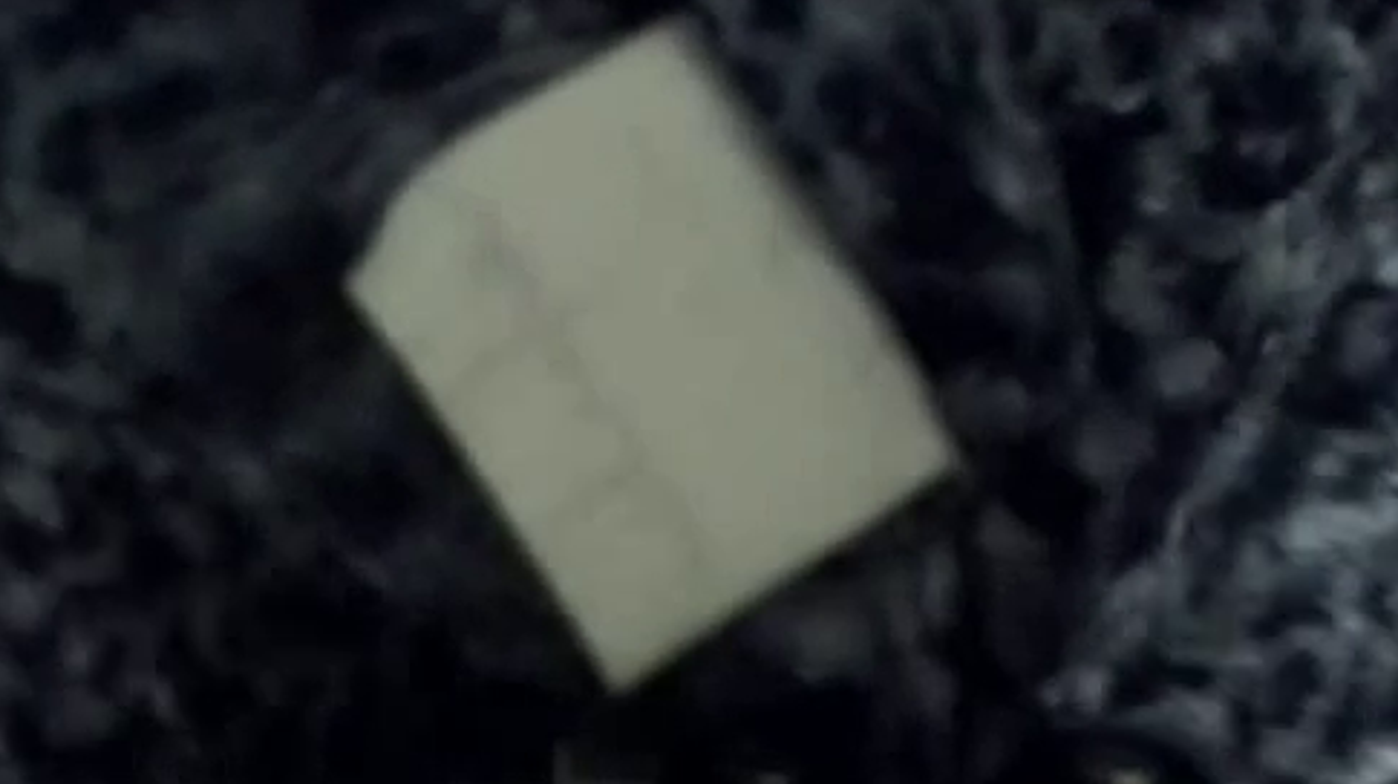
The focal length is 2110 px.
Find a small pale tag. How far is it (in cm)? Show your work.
Position in the image: (647, 344)
Endpoints: (492, 120), (796, 575)
Size in the image = √((796 - 492)² + (575 - 120)²) = 547 px
Actual size ≈ 3.7 cm
Distance = focal length · actual size / size in the image = 2110 · 3.7 / 547 = 14.3 cm
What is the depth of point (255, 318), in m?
0.148
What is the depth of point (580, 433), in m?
0.145
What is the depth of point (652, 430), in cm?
14.5
